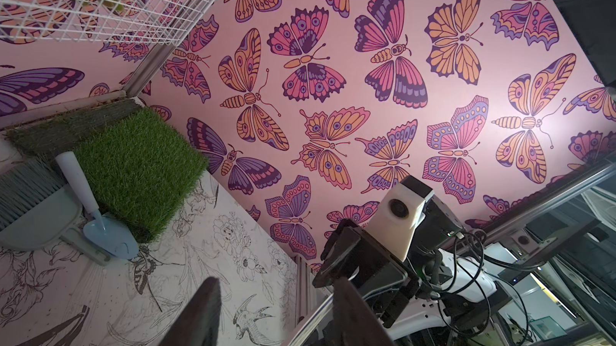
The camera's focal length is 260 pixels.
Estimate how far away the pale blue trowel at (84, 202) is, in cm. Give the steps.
Real size ≈ 17.8 cm
Edge pixels: (59, 167), (126, 259)
Apparent size = √((126 - 59)² + (259 - 167)²) = 114 px
Depth = focal length · real size / apparent size = 260 · 17.8 / 114 = 40.6 cm
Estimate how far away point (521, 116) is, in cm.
69.7
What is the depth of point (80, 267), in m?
0.385
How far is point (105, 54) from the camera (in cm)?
56.2
